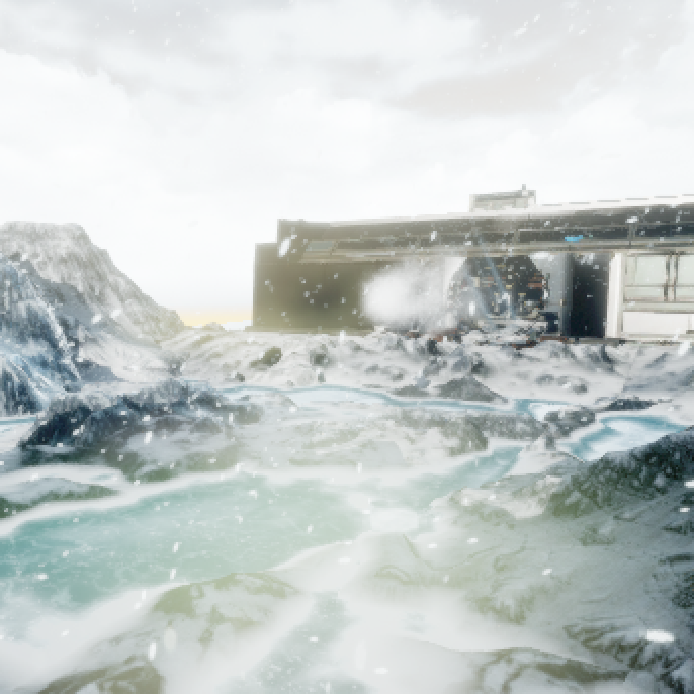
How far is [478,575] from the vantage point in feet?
23.7

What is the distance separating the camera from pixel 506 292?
30.6m

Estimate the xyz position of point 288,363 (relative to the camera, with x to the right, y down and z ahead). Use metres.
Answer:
(-1.99, 0.57, 20.92)

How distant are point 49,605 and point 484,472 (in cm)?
796

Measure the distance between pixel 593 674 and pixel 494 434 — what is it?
8155mm

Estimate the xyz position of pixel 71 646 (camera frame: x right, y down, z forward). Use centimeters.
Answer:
(-267, 291, 582)

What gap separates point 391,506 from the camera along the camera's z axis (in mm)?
9798

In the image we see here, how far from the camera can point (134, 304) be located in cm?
2570

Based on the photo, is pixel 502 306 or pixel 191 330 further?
pixel 502 306

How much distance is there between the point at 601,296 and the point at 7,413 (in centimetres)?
1841

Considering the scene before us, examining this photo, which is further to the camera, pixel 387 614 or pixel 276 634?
pixel 387 614

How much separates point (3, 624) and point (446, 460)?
7904 mm

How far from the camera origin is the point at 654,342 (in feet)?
71.5

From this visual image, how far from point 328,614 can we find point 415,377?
1338 cm

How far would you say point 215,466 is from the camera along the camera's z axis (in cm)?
1103

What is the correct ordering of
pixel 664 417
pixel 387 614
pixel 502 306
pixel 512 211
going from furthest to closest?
pixel 502 306 → pixel 512 211 → pixel 664 417 → pixel 387 614

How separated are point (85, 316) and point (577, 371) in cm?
1697

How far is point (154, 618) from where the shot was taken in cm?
610

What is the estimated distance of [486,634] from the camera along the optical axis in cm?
633

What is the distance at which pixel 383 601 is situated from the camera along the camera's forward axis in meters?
6.82

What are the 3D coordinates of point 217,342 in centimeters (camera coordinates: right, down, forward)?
(-495, -11, 2395)

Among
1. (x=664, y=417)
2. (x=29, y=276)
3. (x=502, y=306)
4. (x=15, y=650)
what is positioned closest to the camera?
(x=15, y=650)
